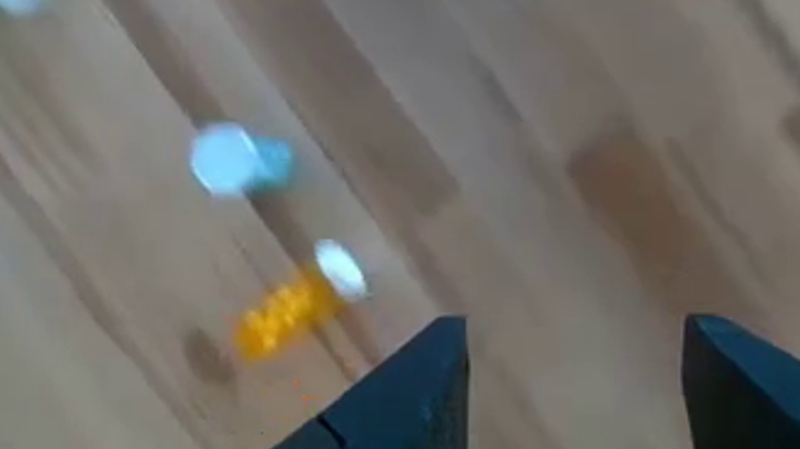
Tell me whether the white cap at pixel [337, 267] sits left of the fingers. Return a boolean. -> True
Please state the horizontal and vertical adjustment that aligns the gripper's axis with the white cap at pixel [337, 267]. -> The alignment correction needed for the white cap at pixel [337, 267] in the end effector's frame is 0.09 m to the left and 0.10 m down.
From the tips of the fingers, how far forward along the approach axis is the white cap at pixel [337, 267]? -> The approach depth from the fingertips to the white cap at pixel [337, 267] is about 0.25 m.
